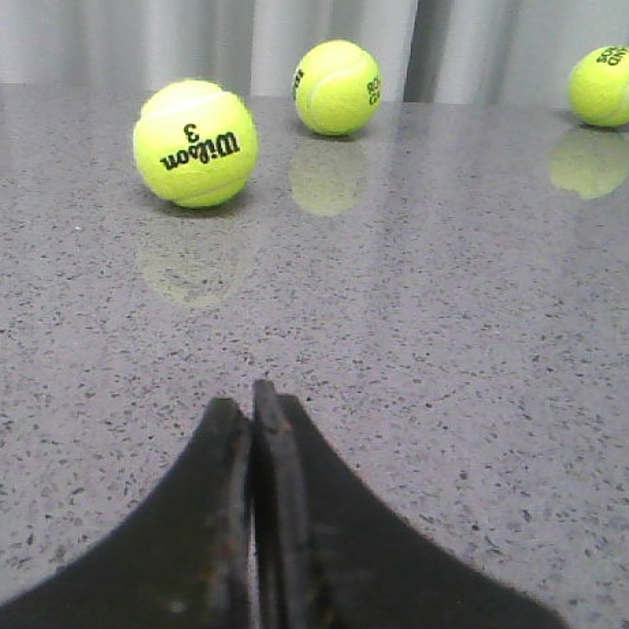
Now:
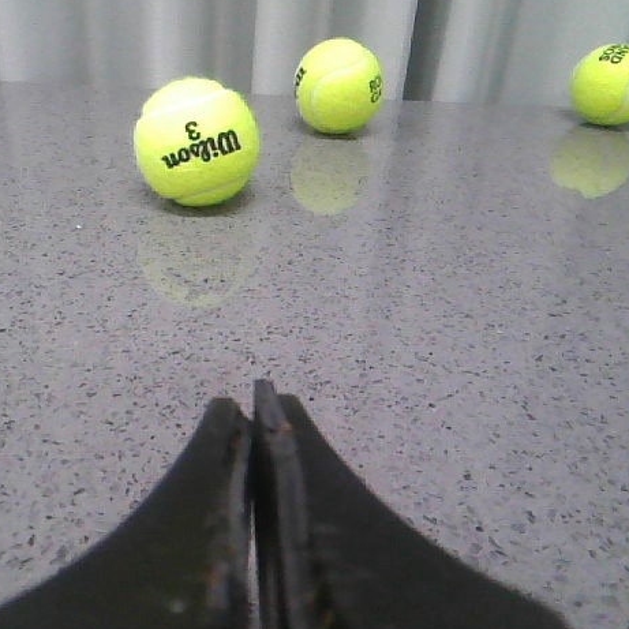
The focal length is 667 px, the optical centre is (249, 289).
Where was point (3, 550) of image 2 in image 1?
[2, 549]
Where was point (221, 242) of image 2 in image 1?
[220, 243]
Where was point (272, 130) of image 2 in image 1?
[270, 132]
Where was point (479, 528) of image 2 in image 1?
[475, 527]
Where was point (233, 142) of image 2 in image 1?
[232, 144]
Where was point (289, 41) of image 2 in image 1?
[288, 43]
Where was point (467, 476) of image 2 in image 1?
[463, 476]
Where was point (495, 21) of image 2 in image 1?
[494, 23]
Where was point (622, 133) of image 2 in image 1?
[620, 134]
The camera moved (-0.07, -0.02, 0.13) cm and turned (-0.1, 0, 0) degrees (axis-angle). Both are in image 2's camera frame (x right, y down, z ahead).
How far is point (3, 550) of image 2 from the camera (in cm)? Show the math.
In image 1: (2, 549)
Lens distortion: small
Corrected for the turn = (2, 549) rotated by (0.1, 0, 0) degrees = (2, 548)
Shift in y = 548 − 550 = -2 px, too small to triangulate
Depth ≈ 16.9 cm
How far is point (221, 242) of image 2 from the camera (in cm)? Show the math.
In image 1: (220, 243)
Lens distortion: small
Corrected for the turn = (220, 243) rotated by (0.1, 0, 0) degrees = (220, 242)
Shift in x = 220 − 221 = -1 px, too small to triangulate
Depth ≈ 33.5 cm
